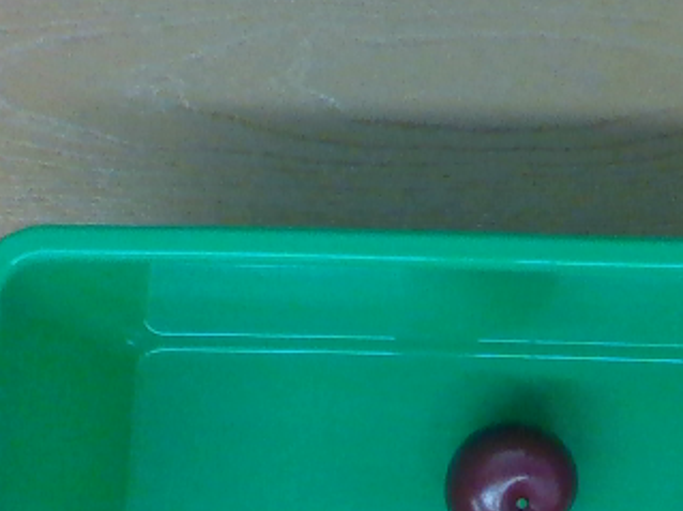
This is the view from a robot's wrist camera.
Between pixel (388,270) and pixel (375,349), the one more in the foreground is pixel (388,270).
distance from pixel (356,3) to pixel (388,270) is roughly 7.0 in
The camera sees pixel (660,144) at a depth of 22.1 in.
From pixel (20,291) to the fruit @ (512,490) it is 7.7 in.
The camera's distance to pixel (356,3) is greater than its distance to the fruit @ (512,490) by 3.3 in.
The camera depth at pixel (20,291) is 17.4 in.
Measured from the camera, pixel (606,144) is 22.1 in away.
Pixel (433,7) has a depth from the camera of 22.6 in.
